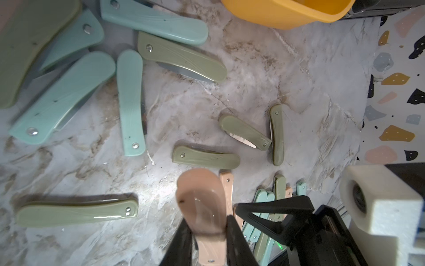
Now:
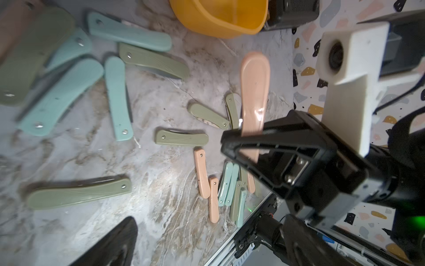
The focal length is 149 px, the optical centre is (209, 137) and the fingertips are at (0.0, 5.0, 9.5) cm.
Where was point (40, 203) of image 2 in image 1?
[31, 221]
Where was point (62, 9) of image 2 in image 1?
out of view
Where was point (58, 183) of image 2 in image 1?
[55, 197]
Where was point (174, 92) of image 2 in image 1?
[203, 98]
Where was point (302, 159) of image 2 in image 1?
out of view
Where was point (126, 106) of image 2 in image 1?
[139, 114]
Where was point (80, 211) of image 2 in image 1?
[78, 230]
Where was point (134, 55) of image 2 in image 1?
[156, 49]
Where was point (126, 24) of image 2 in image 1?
[153, 7]
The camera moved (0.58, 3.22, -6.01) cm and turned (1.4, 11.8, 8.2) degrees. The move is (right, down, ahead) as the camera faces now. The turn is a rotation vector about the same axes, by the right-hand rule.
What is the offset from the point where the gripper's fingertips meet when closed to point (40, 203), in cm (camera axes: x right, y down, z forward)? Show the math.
Match in image 1: (31, 221)
Lens distortion: small
With the camera's turn undone = (31, 221) rotated by (-1.4, -11.8, -8.2) degrees = (-53, 293)
Shift in x = -53 - 40 = -93 px
Pixels from centre = -53 - 209 = -262 px
Depth = (focal length * move right - pixels from centre * move ahead) / shift = (149 * 0.58 - (-262) * (-6.01)) / (-93) = (86.42 - 1574.62) / (-93) = -1488.2 / (-93) = 16.0 cm
Right of the camera ≈ -18.2 cm
Down from the camera ≈ 6.5 cm
Offset = (right, down, depth) - fingertips = (-18.2, 6.5, 16.0) - (0.0, 5.0, 9.5) = (-18.2, 1.5, 6.5) cm
If I closed now, would that point be between the fingertips? no
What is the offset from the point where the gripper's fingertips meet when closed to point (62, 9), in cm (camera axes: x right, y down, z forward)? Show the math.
Match in image 1: out of view, so can't triangulate
Estimated depth ≈ 14.2 cm
Right of the camera ≈ -14.0 cm
Down from the camera ≈ -11.4 cm
Offset = (right, down, depth) - fingertips = (-14.0, -11.4, 14.2) - (0.0, 5.0, 9.5) = (-14.0, -16.4, 4.7) cm
If I closed now, would that point be between the fingertips? no
